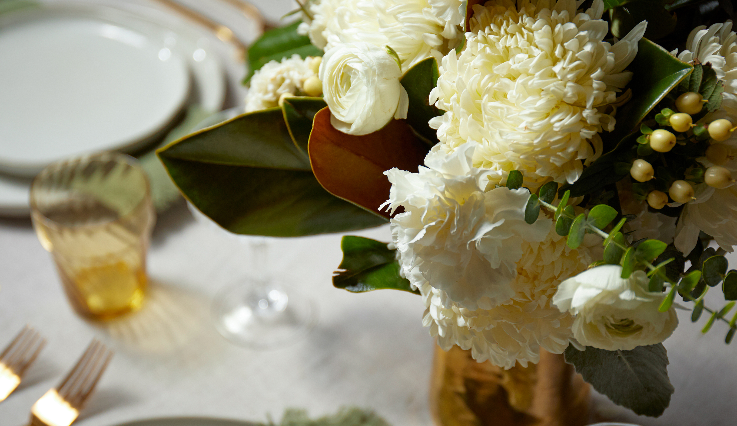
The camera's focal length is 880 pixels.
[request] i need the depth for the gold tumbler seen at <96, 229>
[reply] Around 548 millimetres
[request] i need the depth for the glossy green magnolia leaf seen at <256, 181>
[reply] Around 423 millimetres
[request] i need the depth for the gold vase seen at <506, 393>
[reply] Around 466 millimetres
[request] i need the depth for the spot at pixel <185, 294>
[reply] Around 596 millimetres
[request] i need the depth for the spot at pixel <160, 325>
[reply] Around 574 millimetres
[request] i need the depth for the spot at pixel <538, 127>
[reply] Around 325 millimetres
